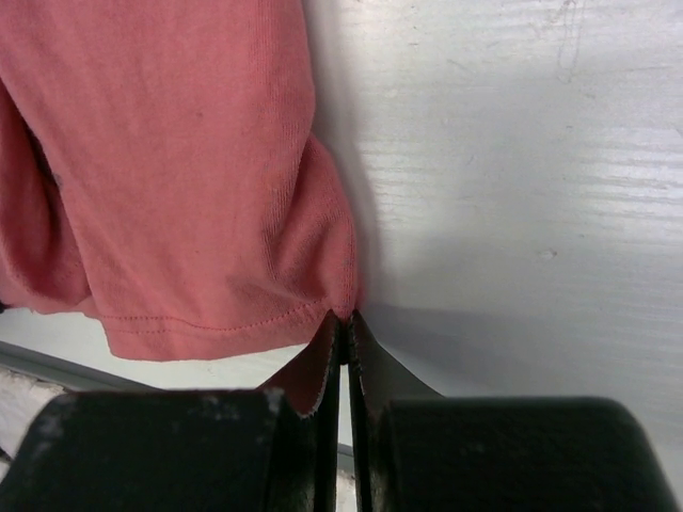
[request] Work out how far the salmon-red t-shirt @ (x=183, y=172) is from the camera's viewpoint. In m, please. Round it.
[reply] ~0.14 m.
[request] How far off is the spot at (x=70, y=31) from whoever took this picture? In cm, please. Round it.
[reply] ~13 cm.
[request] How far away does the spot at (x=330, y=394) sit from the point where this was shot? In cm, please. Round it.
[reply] ~8 cm.
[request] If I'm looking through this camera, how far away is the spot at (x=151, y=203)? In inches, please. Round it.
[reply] ~6 in.
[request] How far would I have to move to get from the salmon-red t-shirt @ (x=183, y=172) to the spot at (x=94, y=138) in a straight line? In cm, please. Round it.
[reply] ~4 cm.
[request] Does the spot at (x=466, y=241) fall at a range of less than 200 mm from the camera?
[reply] Yes.
